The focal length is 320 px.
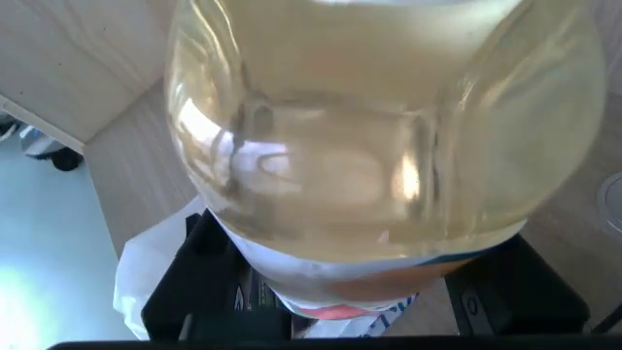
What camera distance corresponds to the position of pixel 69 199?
1.59 meters

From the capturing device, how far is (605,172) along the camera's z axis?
0.23 m

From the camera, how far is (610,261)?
0.664 feet

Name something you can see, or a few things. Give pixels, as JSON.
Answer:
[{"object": "bottle", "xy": [379, 146]}]

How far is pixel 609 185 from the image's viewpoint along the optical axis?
8.82 inches

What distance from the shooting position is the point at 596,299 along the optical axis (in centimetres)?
19.5
